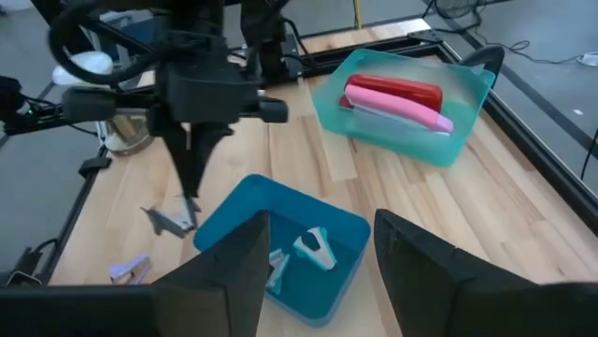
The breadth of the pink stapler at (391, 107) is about 4 centimetres.
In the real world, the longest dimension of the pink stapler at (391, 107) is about 17 centimetres.
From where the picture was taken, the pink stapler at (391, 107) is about 47 centimetres away.
